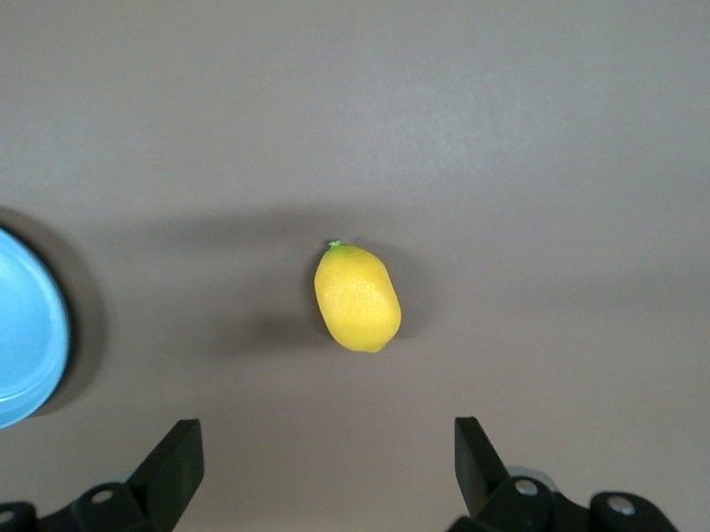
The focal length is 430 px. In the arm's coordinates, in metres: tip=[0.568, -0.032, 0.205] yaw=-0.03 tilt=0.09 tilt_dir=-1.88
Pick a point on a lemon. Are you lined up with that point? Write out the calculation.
Lemon: pixel (356, 296)
Where the gripper would land: (346, 306)
Offset right in the picture ~ 0.008 m
Offset up in the picture ~ 0.007 m
Picture right, in the arm's axes = (cos(yaw), sin(yaw)) = (cos(-0.03), sin(-0.03)) = (1.000, -0.030)
Picture up, in the arm's axes = (-sin(yaw), cos(yaw)) = (0.030, 1.000)
Move = offset right * picture right + offset up * picture up = 0.008 * (1.000, -0.030) + 0.007 * (0.030, 1.000) = (0.008, 0.007) m
New position = tip + move = (0.568, -0.032) + (0.008, 0.007) = (0.576, -0.025) m
Distance to move = sqrt(0.008**2 + 0.007**2) = 0.011 m
Lined up (within 0.02 m)? 0.011 < 0.02, so yes
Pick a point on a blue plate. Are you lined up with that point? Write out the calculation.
Blue plate: pixel (36, 326)
Where the gripper would land: (346, 306)
Offset right in the picture ~ -0.273 m
Offset up in the picture ~ -0.030 m
Picture right, in the arm's axes = (cos(yaw), sin(yaw)) = (cos(-0.03), sin(-0.03)) = (1.000, -0.030)
Picture up, in the arm's axes = (-sin(yaw), cos(yaw)) = (0.030, 1.000)
Move = offset right * picture right + offset up * picture up = -0.273 * (1.000, -0.030) + (-0.030) * (0.030, 1.000) = (-0.274, -0.022) m
New position = tip + move = (0.568, -0.032) + (-0.274, -0.022) = (0.294, -0.054) m
Distance to move = sqrt((-0.274)**2 + (-0.022)**2) = 0.275 m
Lined up (within 0.02 m)? 0.275 >= 0.02, so no
